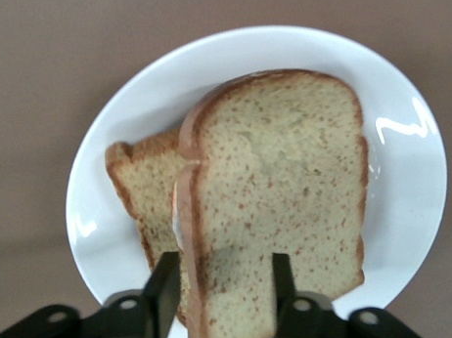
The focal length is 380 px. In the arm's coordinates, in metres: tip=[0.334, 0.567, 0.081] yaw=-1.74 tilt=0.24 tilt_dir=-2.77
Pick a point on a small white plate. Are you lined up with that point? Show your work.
Small white plate: pixel (407, 186)
Going straight down, the gripper lands at: (225, 253)
Offset right in the picture ~ 0.119 m
Offset up in the picture ~ 0.003 m
Picture right, in the arm's axes = (cos(yaw), sin(yaw)) = (cos(-1.74), sin(-1.74)) = (-0.168, -0.986)
Picture up, in the arm's axes = (-sin(yaw), cos(yaw)) = (0.986, -0.168)
Move = offset right * picture right + offset up * picture up = 0.119 * (-0.168, -0.986) + 0.003 * (0.986, -0.168) = (-0.017, -0.118) m
Target = tip + move = (0.334, 0.567) + (-0.017, -0.118) = (0.317, 0.449) m
Length of the move = sqrt((-0.017)**2 + (-0.118)**2) = 0.119 m
Lined up (within 0.02 m)? 0.119 >= 0.02, so no
